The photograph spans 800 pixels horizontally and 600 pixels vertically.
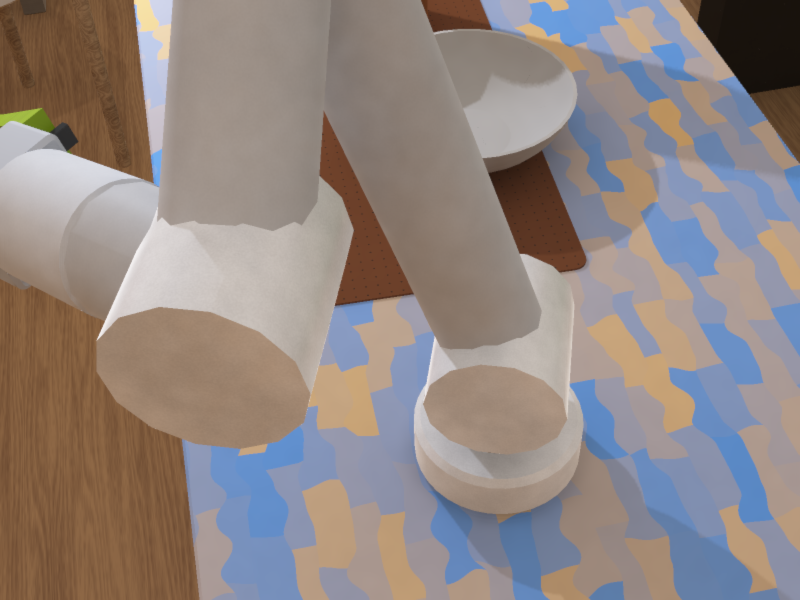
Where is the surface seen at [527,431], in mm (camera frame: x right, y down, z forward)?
(71, 73, 624)

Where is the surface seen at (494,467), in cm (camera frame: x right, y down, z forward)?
(5.5, 9.8, 65.9)

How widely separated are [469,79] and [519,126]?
0.066 meters

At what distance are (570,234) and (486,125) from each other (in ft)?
0.460

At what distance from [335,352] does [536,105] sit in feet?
0.964

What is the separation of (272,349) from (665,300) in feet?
1.549

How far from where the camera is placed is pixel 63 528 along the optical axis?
1679 millimetres

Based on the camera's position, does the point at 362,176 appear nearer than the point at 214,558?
Yes

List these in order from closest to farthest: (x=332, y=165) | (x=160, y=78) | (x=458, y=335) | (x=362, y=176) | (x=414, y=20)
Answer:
1. (x=414, y=20)
2. (x=362, y=176)
3. (x=458, y=335)
4. (x=332, y=165)
5. (x=160, y=78)

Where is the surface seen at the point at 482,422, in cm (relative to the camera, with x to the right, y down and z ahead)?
(4.6, 6.8, 62.5)

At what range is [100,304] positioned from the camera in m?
0.445

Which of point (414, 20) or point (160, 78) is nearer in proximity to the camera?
point (414, 20)

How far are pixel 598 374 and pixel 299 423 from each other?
1.242ft

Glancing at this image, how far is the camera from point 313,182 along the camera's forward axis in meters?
0.424

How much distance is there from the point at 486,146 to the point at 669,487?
339 mm

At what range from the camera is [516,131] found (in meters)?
0.919

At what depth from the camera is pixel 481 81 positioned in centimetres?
95.1

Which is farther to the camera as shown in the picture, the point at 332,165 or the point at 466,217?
the point at 332,165

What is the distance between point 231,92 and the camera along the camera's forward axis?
40.3cm

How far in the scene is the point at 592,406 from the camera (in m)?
0.731

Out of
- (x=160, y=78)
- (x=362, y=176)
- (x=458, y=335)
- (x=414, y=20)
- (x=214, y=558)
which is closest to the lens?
(x=414, y=20)

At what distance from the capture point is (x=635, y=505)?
679mm

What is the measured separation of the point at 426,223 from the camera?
0.539m
